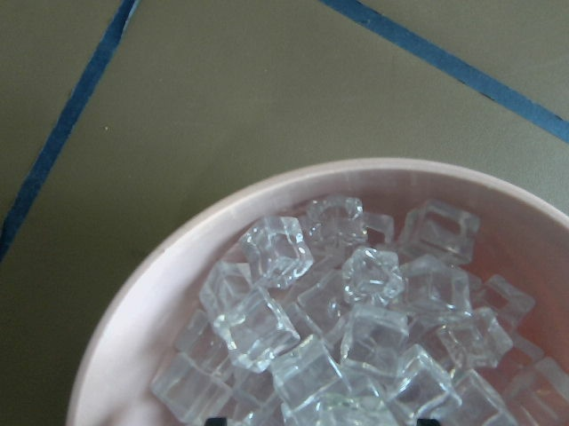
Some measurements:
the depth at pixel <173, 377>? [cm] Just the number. 17.7
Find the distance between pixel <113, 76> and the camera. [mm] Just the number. 222
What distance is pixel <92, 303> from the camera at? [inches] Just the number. 9.0
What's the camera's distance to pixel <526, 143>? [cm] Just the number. 22.4
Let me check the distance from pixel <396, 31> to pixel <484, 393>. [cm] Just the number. 18.1
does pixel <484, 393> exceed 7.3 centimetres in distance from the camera Yes.
